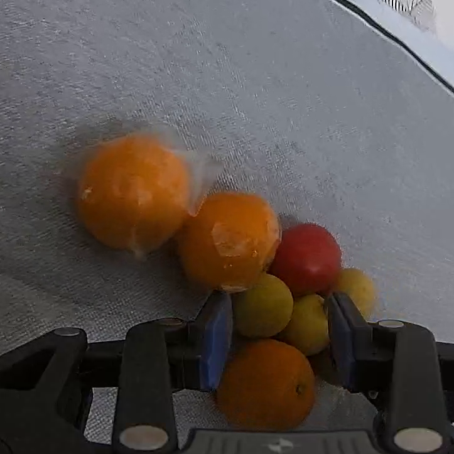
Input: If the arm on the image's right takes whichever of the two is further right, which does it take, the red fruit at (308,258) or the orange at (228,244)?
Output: The red fruit
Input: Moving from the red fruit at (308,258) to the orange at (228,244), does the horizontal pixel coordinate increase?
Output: No
